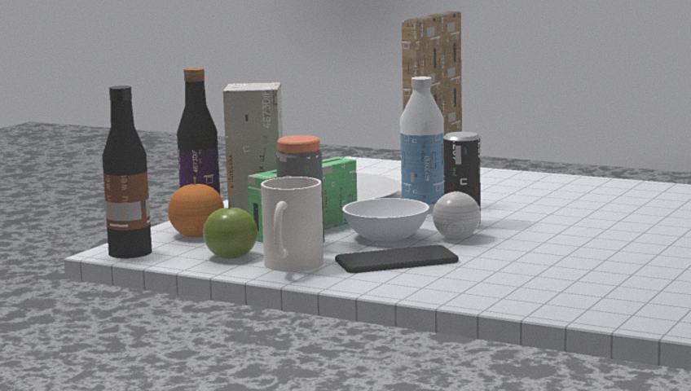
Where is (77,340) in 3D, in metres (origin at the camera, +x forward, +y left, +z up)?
(4.148, 0.794, -0.427)

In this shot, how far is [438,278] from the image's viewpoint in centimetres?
177.6

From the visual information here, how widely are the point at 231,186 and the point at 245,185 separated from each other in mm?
20

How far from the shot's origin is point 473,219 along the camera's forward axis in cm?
193.7

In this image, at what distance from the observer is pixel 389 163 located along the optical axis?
2514mm

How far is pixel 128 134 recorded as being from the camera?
1888mm

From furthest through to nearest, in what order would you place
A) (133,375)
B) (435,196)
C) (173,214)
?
(133,375), (435,196), (173,214)

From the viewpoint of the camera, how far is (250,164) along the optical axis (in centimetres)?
203.8

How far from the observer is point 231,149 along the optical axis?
2034 mm

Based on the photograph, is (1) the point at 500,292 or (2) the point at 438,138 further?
(2) the point at 438,138

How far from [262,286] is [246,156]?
32.2cm

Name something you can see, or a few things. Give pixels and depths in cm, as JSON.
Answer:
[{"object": "bowl", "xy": [385, 226], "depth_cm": 192.4}, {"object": "phone", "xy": [396, 258], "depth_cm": 184.2}]

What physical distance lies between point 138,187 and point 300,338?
2.255 metres

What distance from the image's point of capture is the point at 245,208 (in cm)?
205.3

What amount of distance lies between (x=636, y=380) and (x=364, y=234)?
76.31 inches

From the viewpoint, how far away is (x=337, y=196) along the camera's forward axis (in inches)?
80.73

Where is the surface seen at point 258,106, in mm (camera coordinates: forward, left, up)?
(2019, 125, 128)

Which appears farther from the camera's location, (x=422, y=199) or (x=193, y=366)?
(x=193, y=366)
